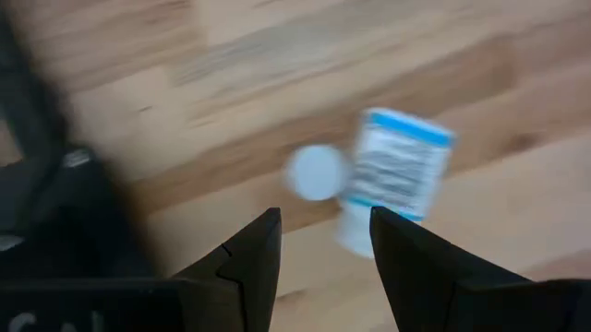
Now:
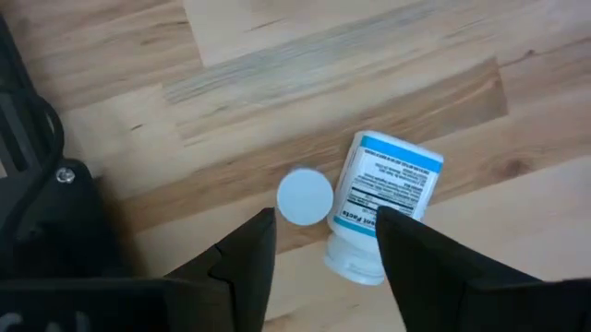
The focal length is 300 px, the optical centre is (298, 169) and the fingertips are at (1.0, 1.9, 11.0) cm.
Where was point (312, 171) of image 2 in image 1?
[323, 148]
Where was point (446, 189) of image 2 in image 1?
[455, 165]
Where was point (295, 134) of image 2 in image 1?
[304, 112]
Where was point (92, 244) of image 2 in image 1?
[106, 227]
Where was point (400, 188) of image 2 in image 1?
[410, 164]
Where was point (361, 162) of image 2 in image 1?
[371, 139]
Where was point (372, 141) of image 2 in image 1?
[380, 118]
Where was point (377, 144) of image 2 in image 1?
[385, 121]
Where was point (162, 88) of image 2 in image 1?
[167, 70]
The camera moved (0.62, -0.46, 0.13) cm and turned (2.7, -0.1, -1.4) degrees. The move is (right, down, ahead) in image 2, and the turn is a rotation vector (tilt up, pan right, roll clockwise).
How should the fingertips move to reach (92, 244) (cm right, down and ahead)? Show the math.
Same point in image 1: (106, 227)
Lens distortion: small, but the parallax is too slight for a reliable depth
Estimated depth ≈ 17.4 cm
Right of the camera ≈ -12.1 cm
Down from the camera ≈ 4.5 cm
From the fingertips = (right, down, depth) - fingertips = (-12.1, 4.5, 17.4) - (1.0, 1.9, 11.0) = (-13.1, 2.6, 6.4) cm
If I closed now, would that point be between the fingertips? no
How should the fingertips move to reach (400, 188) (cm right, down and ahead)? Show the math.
Same point in image 1: (410, 164)
Lens distortion: small
Without the rotation = (410, 164) rotated by (-2.7, 0.1, 1.4) degrees = (411, 181)
Disparity in x = 411 - 400 = 11 px
Pixels from centre = 411 - 298 = 113 px
Depth = (focal length * move right - pixels from centre * move ahead) / disparity = (300 * 0.62 - 113 * 0.13) / 11 = (186 - 14.69) / 11 = 171.31 / 11 = 15.6 cm
Right of the camera = (x - centre x) * depth / focal length = (400 - 298) * 15.6 / 300 = 5.3 cm
Down from the camera = (y - centre y) * depth / focal length = (188 - 169) * 15.6 / 300 = 1.0 cm
From the fingertips = (right, down, depth) - fingertips = (5.3, 1.0, 15.6) - (1.0, 1.9, 11.0) = (4.3, -0.9, 4.6) cm
If I closed now, would that point be between the fingertips? no
